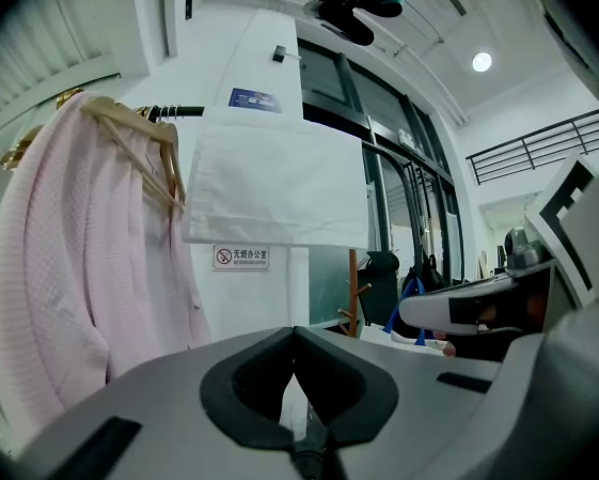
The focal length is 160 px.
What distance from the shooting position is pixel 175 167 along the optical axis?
28.5cm

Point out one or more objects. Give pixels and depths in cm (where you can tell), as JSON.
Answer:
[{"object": "pink robe", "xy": [71, 287]}, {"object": "white cloth", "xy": [272, 185], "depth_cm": 32.6}, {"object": "rail", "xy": [183, 111]}]

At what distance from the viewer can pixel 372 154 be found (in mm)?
1564

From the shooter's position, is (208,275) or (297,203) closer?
(297,203)

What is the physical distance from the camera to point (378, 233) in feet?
4.826

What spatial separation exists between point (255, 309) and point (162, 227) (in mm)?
518

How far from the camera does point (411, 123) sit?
7.798 feet

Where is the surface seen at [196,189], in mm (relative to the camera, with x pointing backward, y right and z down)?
(-271, -195, -99)

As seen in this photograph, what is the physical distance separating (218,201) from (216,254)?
40.7 centimetres

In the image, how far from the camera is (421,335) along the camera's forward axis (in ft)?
1.215

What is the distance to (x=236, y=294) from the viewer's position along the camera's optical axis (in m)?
0.626

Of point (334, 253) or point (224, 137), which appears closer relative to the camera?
point (224, 137)

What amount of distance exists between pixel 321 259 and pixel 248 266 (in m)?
0.674

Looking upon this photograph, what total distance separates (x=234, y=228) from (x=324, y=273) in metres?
1.005

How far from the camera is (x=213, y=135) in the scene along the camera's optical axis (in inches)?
11.23

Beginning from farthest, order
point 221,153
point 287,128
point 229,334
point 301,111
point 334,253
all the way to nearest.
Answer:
1. point 334,253
2. point 301,111
3. point 229,334
4. point 287,128
5. point 221,153

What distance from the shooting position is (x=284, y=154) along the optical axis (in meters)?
0.339

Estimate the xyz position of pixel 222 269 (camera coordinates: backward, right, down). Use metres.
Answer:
(-0.620, -0.318, 0.123)
